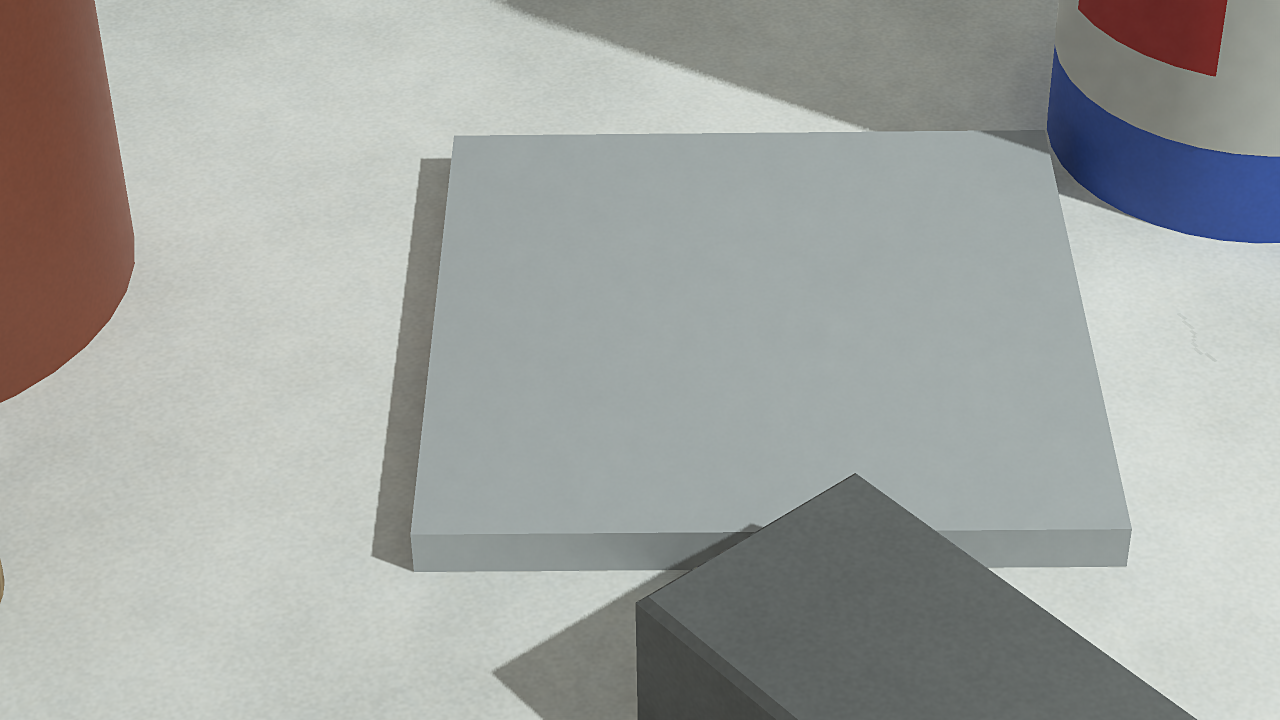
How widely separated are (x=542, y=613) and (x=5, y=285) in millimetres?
85

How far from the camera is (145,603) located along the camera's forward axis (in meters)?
0.31

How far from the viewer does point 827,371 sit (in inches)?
13.10

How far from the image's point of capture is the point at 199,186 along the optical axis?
0.38m

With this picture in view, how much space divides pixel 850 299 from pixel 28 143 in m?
0.11

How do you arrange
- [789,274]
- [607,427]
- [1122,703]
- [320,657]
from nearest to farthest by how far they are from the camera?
[1122,703], [320,657], [607,427], [789,274]

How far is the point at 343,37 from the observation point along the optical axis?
412 mm

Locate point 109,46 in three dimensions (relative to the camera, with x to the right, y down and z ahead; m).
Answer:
(-0.086, -0.051, 0.411)

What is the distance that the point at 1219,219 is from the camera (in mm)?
363

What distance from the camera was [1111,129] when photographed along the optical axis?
1.198ft

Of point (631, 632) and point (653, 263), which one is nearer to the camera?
point (631, 632)

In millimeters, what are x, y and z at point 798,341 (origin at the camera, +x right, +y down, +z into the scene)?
(21, -2, 338)

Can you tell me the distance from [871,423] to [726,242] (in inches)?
1.70

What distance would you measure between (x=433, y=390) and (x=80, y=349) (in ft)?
0.17

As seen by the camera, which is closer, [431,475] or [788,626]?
[788,626]

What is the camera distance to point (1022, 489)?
31.4 cm

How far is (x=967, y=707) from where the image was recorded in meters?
0.27
